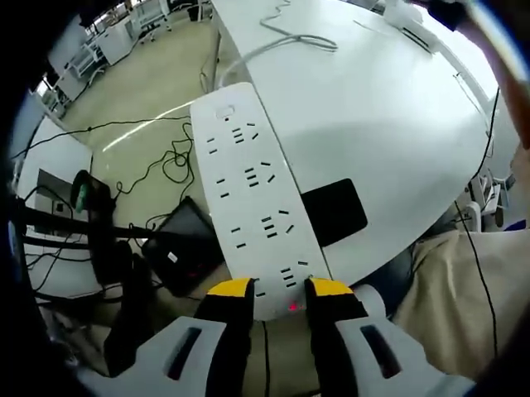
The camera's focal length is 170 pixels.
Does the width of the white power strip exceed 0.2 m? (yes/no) No.
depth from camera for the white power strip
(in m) About 0.130 m.
